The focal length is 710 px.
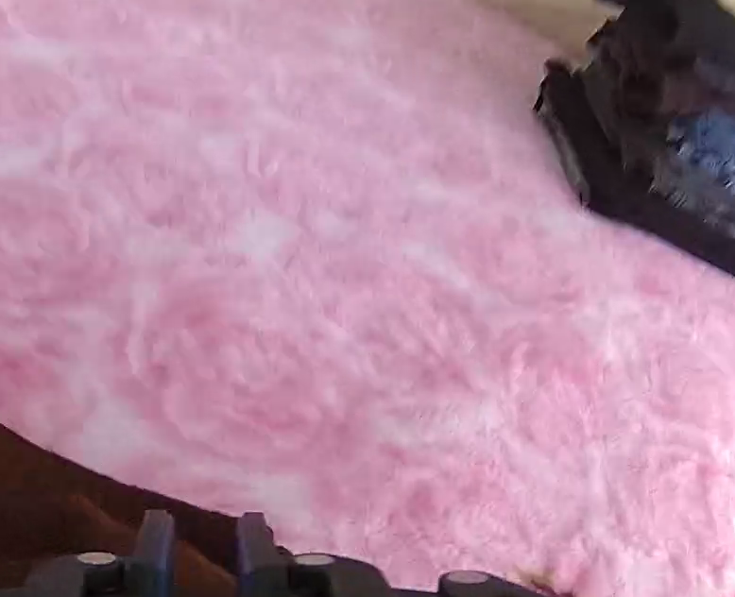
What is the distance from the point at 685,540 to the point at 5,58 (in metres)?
0.553

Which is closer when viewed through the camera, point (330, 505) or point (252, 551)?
point (252, 551)

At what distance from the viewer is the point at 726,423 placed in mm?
441

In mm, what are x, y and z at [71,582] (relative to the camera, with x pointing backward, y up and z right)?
(-86, -40, -40)

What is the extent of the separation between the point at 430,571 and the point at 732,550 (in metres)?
0.210

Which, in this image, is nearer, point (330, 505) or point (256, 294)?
point (330, 505)

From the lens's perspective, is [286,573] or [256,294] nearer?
[286,573]

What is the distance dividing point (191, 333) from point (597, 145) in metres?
0.446

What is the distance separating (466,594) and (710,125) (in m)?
0.564

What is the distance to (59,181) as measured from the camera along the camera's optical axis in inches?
14.97

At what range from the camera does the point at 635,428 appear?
0.400 metres

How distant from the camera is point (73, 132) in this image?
16.39 inches

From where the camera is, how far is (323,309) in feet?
1.243

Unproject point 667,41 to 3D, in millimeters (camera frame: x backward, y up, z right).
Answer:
(-510, 207, 252)

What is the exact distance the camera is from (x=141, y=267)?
354 mm

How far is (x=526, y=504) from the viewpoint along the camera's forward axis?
1.074 ft

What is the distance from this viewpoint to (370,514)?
0.963ft

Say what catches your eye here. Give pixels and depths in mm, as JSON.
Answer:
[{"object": "pink blanket", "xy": [220, 209], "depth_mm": 411}]
